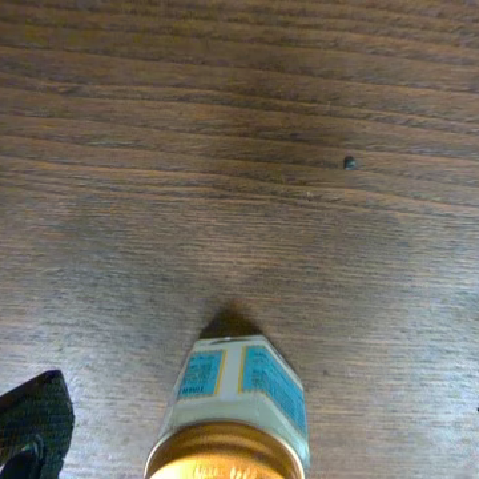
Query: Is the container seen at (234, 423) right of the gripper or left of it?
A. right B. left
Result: B
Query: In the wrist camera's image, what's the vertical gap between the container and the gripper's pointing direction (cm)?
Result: Down by 1.1 centimeters.
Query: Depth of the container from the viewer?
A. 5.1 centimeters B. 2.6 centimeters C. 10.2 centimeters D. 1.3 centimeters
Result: C
